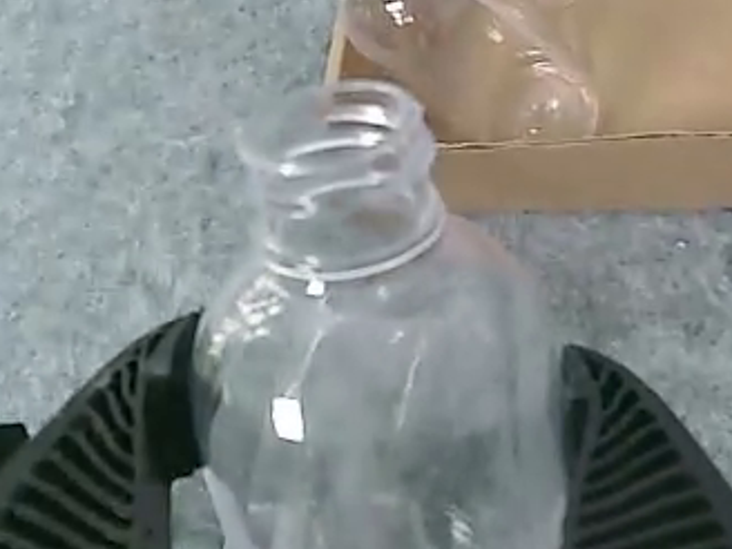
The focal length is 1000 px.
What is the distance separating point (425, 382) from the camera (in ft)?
0.40

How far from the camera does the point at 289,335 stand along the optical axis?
124mm

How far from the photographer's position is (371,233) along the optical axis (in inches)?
4.80

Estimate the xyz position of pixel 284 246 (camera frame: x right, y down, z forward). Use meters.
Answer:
(-0.010, -0.003, 0.124)

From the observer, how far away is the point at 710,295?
10.35 inches

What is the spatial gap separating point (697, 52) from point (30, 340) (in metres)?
0.27

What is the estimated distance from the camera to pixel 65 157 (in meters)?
0.42

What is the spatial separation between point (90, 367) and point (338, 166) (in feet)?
0.90

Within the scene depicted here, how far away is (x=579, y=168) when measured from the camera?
0.25 metres

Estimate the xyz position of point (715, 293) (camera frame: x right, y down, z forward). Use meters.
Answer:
(0.091, 0.005, 0.263)

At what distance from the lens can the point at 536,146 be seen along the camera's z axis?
243 mm

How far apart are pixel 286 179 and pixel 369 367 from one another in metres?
0.03

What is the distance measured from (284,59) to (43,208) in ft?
0.40

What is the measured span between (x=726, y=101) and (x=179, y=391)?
0.21 meters

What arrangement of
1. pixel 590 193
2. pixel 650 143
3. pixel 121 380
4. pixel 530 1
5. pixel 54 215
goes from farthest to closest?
pixel 54 215, pixel 530 1, pixel 590 193, pixel 650 143, pixel 121 380

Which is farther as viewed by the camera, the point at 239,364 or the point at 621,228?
the point at 621,228

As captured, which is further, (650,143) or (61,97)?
(61,97)

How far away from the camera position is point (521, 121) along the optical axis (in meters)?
0.31

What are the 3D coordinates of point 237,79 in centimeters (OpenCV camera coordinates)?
(-4.9, -7.5, 38.4)

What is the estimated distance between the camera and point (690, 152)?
230 mm

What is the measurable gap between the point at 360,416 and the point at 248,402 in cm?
1.4

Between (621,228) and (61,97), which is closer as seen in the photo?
(621,228)

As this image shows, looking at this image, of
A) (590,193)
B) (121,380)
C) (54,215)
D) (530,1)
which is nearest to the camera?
(121,380)
